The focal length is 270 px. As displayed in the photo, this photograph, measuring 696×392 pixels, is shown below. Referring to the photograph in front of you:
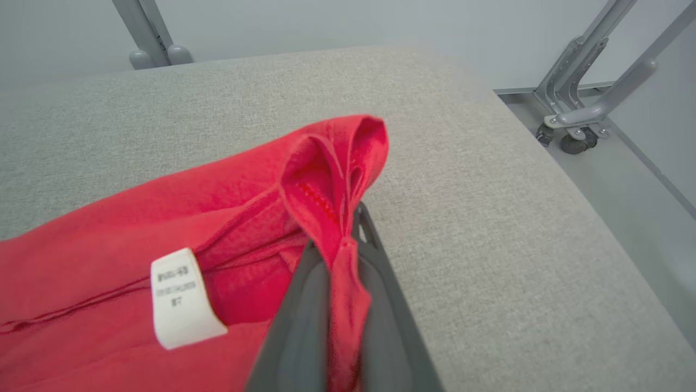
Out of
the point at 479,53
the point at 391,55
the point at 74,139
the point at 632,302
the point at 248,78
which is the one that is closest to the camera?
the point at 632,302

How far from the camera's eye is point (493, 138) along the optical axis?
239mm

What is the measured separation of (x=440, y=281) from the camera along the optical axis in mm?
162

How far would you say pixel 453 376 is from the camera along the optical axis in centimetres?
13.7

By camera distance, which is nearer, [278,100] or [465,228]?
[465,228]

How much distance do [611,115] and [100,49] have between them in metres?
1.199

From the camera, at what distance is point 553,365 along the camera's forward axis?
143 mm

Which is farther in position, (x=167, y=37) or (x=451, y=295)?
(x=167, y=37)

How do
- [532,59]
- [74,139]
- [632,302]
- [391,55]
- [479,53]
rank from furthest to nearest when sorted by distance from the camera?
[532,59] → [479,53] → [391,55] → [74,139] → [632,302]

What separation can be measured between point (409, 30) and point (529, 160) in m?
0.463

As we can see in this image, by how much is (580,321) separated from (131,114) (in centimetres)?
36.4

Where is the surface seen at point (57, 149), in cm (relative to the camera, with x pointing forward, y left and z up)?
(19.3, 22.0, 3.3)

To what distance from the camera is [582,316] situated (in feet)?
0.521

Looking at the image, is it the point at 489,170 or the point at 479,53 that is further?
the point at 479,53

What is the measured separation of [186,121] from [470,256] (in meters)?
0.240

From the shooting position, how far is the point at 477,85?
11.33 inches

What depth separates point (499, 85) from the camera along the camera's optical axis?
2.457 ft

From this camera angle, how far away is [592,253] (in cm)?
18.3

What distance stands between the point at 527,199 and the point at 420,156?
89 millimetres

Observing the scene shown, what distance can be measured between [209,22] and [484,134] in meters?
0.509

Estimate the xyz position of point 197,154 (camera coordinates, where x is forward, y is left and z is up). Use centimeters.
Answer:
(19.7, 11.1, 2.9)

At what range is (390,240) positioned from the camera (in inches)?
6.80

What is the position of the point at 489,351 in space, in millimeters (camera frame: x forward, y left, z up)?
(145, -80, -89)
